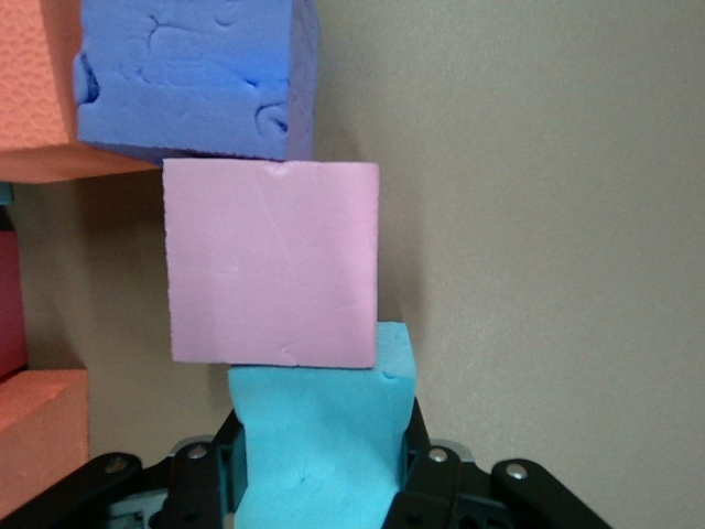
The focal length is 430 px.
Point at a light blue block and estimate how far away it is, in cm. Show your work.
Position in the image: (324, 429)
Endpoints: (245, 425), (407, 425)
Span in pixels = 407 - 245 = 162 px
Physical span: about 4.8 cm
Distance from the camera = focal length * physical span / span in pixels = 430 * 4.8 / 162 = 12.7 cm
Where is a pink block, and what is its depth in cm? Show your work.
Position in the image: (272, 239)
Endpoints: (168, 261), (376, 265)
Span in pixels = sqrt((376 - 168)^2 + (265 - 261)^2) = 208 px
Physical span: about 5.7 cm
Distance from the camera = focal length * physical span / span in pixels = 430 * 5.7 / 208 = 11.8 cm
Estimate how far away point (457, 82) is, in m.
0.170
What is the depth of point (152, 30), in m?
0.110
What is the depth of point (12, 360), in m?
0.179
